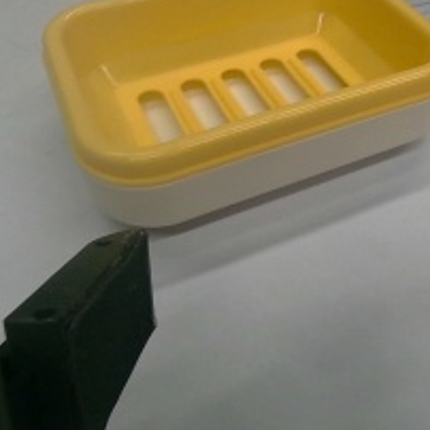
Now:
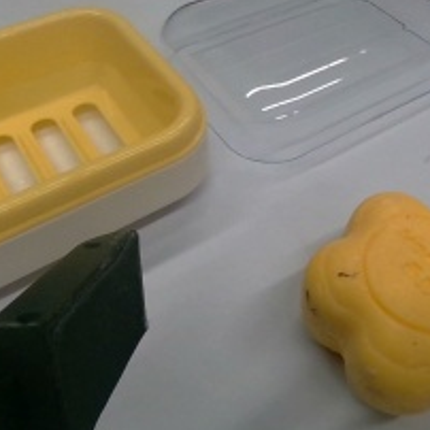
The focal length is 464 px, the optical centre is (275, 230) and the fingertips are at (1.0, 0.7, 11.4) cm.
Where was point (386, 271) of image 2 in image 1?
out of view
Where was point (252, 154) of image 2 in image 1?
out of view
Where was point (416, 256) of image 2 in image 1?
out of view
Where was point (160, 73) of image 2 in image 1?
[405, 17]
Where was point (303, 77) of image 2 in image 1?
out of view
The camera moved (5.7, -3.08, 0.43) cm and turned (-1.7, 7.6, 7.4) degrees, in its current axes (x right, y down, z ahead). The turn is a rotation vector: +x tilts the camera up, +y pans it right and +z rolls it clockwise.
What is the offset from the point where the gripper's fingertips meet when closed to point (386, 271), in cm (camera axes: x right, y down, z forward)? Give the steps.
Match in image 1: out of view, so can't triangulate
Depth by eye ~ 12.3 cm
Right of the camera = (x - centre x) * depth / focal length = (386 - 275) * 12.3 / 464 = 2.9 cm
Down from the camera = (y - centre y) * depth / focal length = (271 - 230) * 12.3 / 464 = 1.1 cm
From the fingertips = (right, down, depth) - fingertips = (2.9, 1.1, 12.3) - (1.0, 0.7, 11.4) = (1.9, 0.4, 0.9) cm
If I closed now, would that point be between the fingertips? maybe
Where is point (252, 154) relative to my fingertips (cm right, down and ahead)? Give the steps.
Match in image 1: out of view, so can't triangulate
Depth by eye ~ 19.3 cm
Right of the camera = (x - centre x) * depth / focal length = (252 - 275) * 19.3 / 464 = -1.0 cm
Down from the camera = (y - centre y) * depth / focal length = (154 - 230) * 19.3 / 464 = -3.2 cm
From the fingertips = (right, down, depth) - fingertips = (-1.0, -3.2, 19.3) - (1.0, 0.7, 11.4) = (-2.0, -3.9, 7.9) cm
If I closed now, would that point be between the fingertips? no
